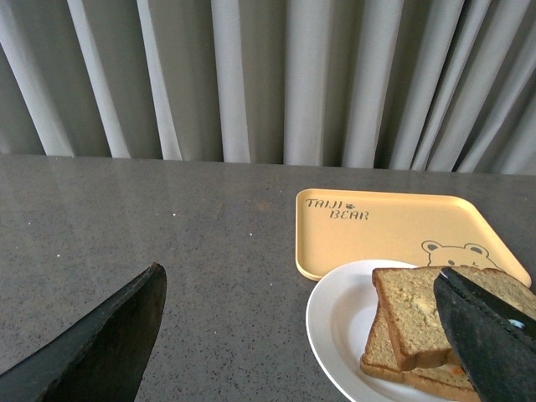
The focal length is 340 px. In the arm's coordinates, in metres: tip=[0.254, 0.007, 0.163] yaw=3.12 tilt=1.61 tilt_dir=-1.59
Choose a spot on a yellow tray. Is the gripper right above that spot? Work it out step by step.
Yellow tray: at (343, 226)
Where the gripper would land: below the picture
Gap right in the picture ≈ 0.120 m
Gap up in the picture ≈ 0.373 m
Picture right, in the arm's axes = (cos(yaw), sin(yaw)) = (cos(3.12), sin(3.12)) = (-1.000, 0.022)
Picture up, in the arm's axes = (-sin(yaw), cos(yaw)) = (-0.022, -1.000)
Move = gap right × picture right + gap up × picture up = 0.120 × (-1.000, 0.022) + 0.373 × (-0.022, -1.000) = (-0.128, -0.370) m
New position = tip + move = (0.254, 0.007) + (-0.128, -0.370) = (0.126, -0.363) m
Length of the move = √((-0.128)² + (-0.370)²) = 0.392 m
Lined up (within 0.02 m)? 0.392 ≥ 0.02, so no
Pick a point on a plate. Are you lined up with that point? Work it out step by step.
Plate: at (343, 301)
Where the gripper would land: below the picture
Gap right in the picture ≈ 0.087 m
Gap up in the picture ≈ 0.208 m
Picture right, in the arm's axes = (cos(yaw), sin(yaw)) = (cos(3.12), sin(3.12)) = (-1.000, 0.022)
Picture up, in the arm's axes = (-sin(yaw), cos(yaw)) = (-0.022, -1.000)
Move = gap right × picture right + gap up × picture up = 0.087 × (-1.000, 0.022) + 0.208 × (-0.022, -1.000) = (-0.092, -0.206) m
New position = tip + move = (0.254, 0.007) + (-0.092, -0.206) = (0.162, -0.199) m
Length of the move = √((-0.092)² + (-0.206)²) = 0.226 m
Lined up (within 0.02 m)? 0.226 ≥ 0.02, so no
